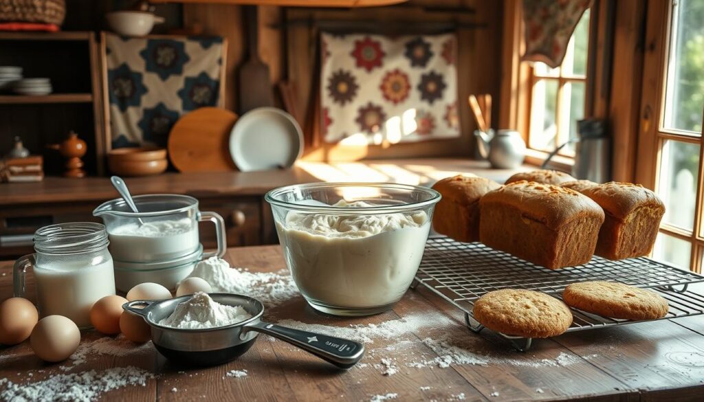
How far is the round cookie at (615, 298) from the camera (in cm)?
105.5
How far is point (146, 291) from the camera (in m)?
1.106
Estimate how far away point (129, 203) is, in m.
1.303
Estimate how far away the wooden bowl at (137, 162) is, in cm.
272.7
